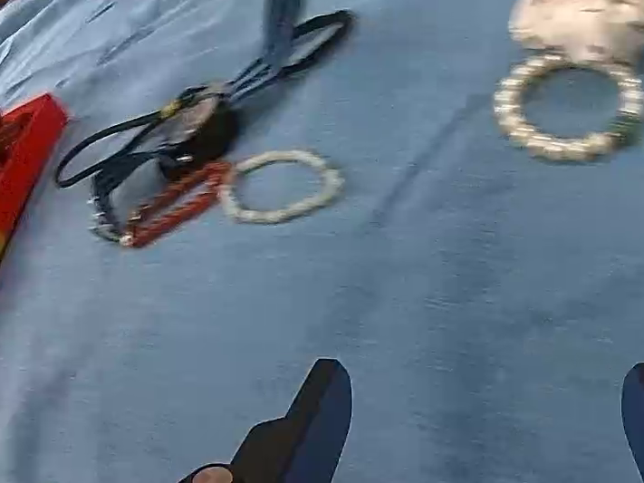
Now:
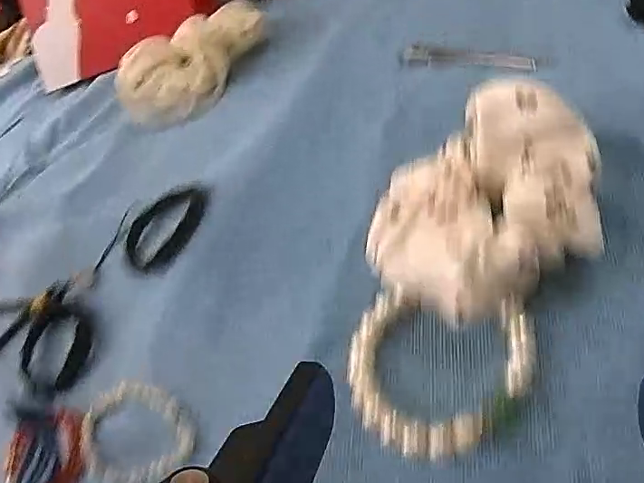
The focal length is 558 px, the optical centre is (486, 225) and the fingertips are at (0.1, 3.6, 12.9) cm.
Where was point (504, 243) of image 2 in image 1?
[621, 17]
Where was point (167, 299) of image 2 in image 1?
[313, 90]
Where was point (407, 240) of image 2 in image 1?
[547, 14]
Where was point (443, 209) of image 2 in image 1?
out of view
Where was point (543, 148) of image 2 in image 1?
out of view
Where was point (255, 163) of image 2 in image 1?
out of view
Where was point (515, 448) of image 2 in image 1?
[635, 151]
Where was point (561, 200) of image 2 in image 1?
out of view
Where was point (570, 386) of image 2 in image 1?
out of view
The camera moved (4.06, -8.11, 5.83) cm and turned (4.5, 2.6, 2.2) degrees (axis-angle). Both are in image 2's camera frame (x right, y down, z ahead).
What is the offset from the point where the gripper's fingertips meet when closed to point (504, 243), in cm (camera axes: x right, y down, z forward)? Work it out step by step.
Match in image 1: (621, 17)
Lens distortion: too large to triangulate
Depth ≈ 17.4 cm
Right of the camera = (x - centre x) × depth / focal length = (504 - 486) × 17.4 / 558 = 0.6 cm
Down from the camera = (y - centre y) × depth / focal length = (243 - 225) × 17.4 / 558 = 0.6 cm
From the fingertips = (right, down, depth) - fingertips = (0.6, 0.6, 17.4) - (0.1, 3.6, 12.9) = (0.5, -3.0, 4.5) cm
Between the fingers? no
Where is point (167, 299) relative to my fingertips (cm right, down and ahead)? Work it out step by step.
Match in image 1: (313, 90)
Lens distortion: too large to triangulate
Depth ≈ 22.7 cm
Right of the camera ≈ -14.8 cm
Down from the camera ≈ 3.4 cm
From the fingertips = (right, down, depth) - fingertips = (-14.8, 3.4, 22.7) - (0.1, 3.6, 12.9) = (-14.9, -0.2, 9.8) cm
Between the fingers? no
